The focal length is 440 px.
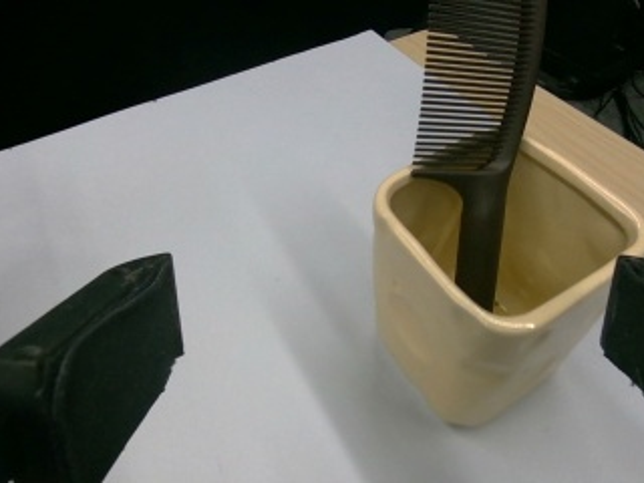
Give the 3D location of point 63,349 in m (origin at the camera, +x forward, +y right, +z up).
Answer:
(0.058, -0.033, -0.014)

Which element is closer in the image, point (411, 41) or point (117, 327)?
point (117, 327)

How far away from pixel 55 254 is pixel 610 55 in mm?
1691

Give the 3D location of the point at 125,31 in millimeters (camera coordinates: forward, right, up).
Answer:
(568, -247, 266)

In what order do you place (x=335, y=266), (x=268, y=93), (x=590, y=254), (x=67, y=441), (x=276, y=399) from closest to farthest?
(x=67, y=441), (x=590, y=254), (x=276, y=399), (x=335, y=266), (x=268, y=93)

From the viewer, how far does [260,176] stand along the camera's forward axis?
349mm

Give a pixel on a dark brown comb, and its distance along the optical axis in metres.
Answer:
[484,111], 0.174 metres

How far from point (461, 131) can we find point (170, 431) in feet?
0.67

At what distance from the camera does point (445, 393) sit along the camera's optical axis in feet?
0.61

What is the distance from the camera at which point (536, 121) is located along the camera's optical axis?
393mm

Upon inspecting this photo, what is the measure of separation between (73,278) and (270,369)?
0.15 meters

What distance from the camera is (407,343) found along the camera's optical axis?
19.8cm

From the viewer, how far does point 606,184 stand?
13.21 inches

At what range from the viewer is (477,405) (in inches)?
7.14

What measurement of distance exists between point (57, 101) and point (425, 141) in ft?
1.86

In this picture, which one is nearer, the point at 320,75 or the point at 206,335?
the point at 206,335

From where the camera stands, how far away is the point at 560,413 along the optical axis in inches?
8.36

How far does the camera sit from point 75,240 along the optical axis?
12.80 inches
